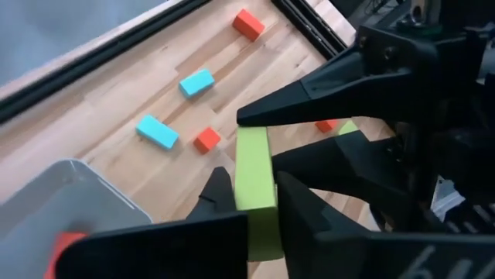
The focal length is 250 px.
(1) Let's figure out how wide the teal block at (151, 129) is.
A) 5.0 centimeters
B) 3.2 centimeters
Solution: B
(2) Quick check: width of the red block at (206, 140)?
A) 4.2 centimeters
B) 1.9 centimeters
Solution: A
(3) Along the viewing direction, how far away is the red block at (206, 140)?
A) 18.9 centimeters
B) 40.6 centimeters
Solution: B
